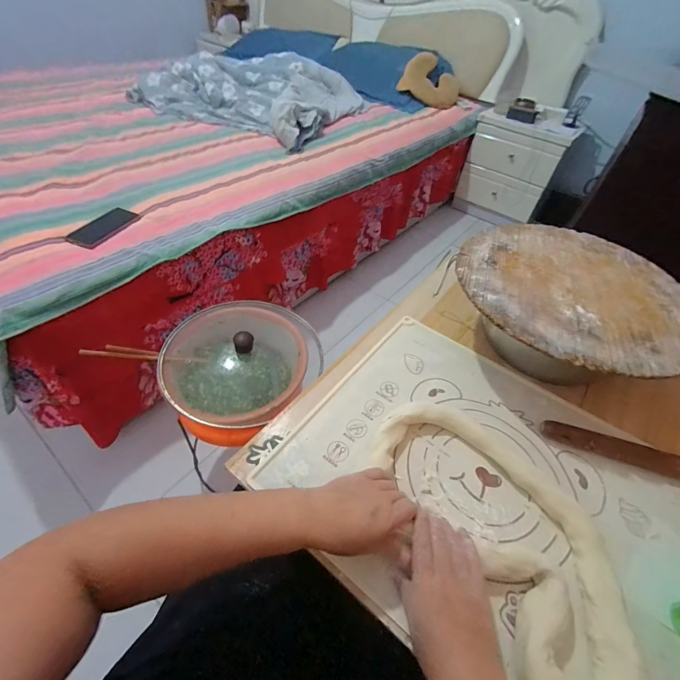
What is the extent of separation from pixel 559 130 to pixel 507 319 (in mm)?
1682

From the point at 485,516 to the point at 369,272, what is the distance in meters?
1.29

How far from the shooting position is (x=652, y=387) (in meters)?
0.58

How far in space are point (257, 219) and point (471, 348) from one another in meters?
0.70

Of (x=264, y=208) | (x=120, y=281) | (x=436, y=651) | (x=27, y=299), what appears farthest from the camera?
(x=264, y=208)

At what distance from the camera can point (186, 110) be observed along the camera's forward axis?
4.413ft

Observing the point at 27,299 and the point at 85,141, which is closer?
the point at 27,299

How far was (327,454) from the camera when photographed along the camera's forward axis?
0.47 m

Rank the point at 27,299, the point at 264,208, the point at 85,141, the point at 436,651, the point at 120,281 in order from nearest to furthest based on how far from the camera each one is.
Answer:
the point at 436,651 → the point at 27,299 → the point at 120,281 → the point at 264,208 → the point at 85,141

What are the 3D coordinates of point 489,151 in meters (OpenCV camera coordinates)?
(0.771, -0.973, 1.773)

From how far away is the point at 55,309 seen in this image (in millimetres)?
702

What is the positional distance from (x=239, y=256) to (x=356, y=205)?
1.772ft

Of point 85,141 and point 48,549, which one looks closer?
point 48,549

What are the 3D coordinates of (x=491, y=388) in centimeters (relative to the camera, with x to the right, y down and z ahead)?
(24.5, 7.9, 55.5)

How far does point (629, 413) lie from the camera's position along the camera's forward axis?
21.59 inches

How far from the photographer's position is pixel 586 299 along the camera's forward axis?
51.7 cm

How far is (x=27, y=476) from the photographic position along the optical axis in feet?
4.05

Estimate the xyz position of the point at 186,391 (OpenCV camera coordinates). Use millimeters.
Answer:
(-312, 105, 694)

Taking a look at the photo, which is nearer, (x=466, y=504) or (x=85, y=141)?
(x=466, y=504)

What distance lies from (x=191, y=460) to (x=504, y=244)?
942 millimetres

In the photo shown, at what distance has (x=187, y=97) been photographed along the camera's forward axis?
4.638 feet

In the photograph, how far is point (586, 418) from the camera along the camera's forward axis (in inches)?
20.94

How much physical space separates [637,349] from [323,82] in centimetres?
177.8
